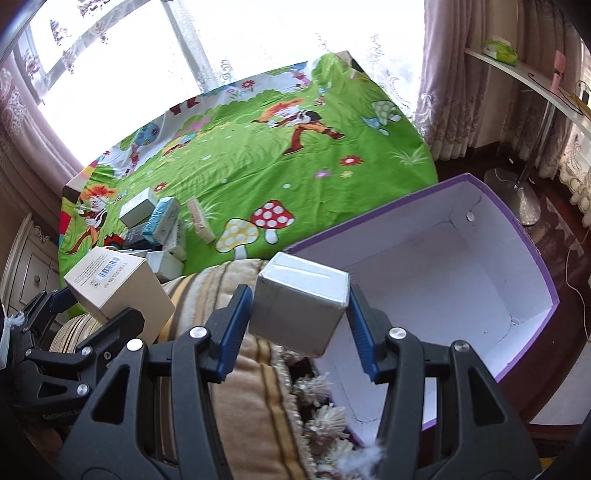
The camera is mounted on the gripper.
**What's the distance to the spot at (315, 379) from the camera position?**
16.2 centimetres

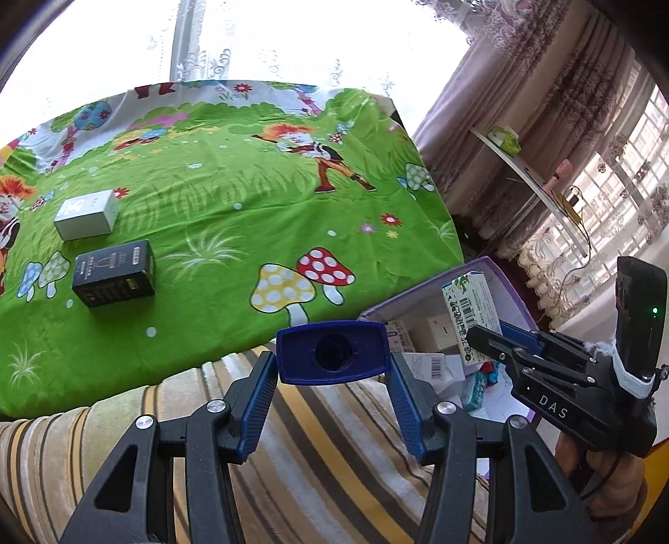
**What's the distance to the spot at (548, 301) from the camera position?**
122.7 centimetres

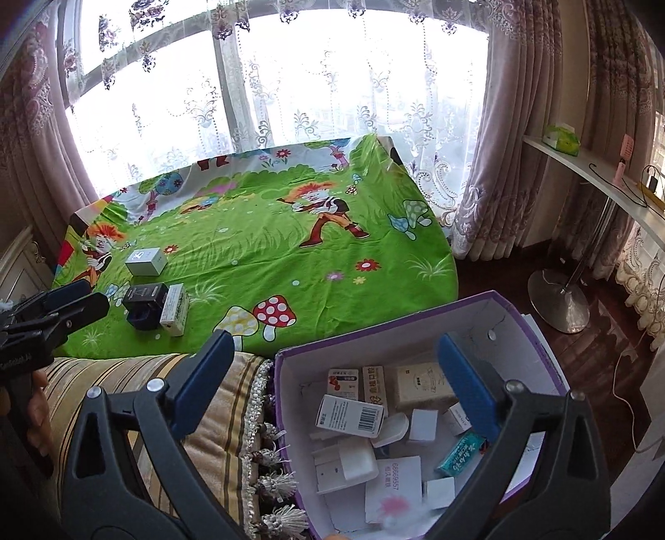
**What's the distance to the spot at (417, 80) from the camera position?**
68.8 centimetres

